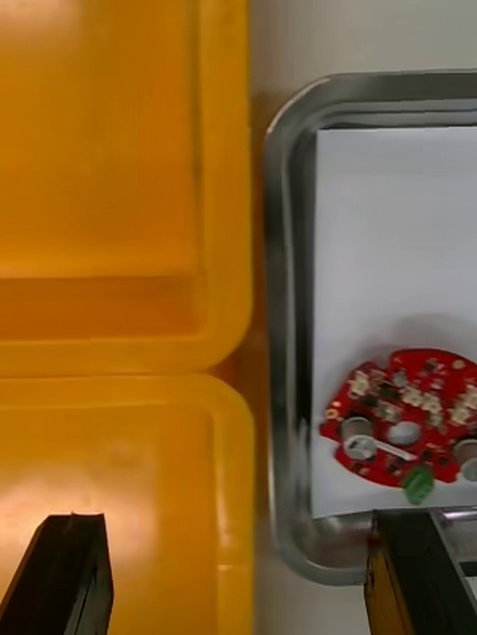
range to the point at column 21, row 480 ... 13 inches.
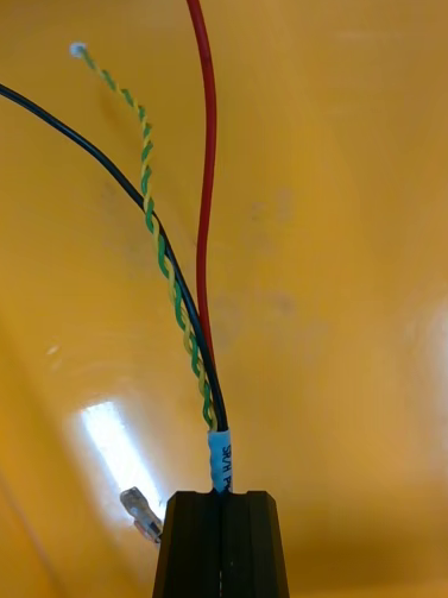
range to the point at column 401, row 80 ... 6 inches.
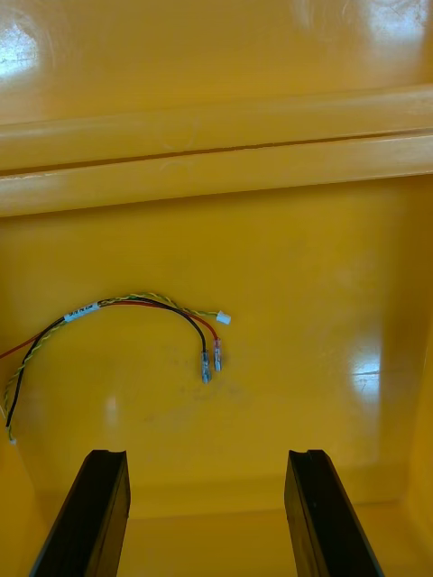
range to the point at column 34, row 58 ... 7 inches.
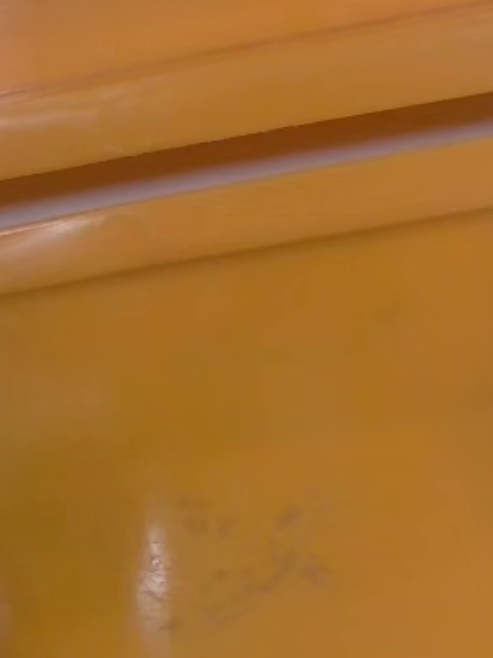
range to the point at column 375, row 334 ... 9 inches.
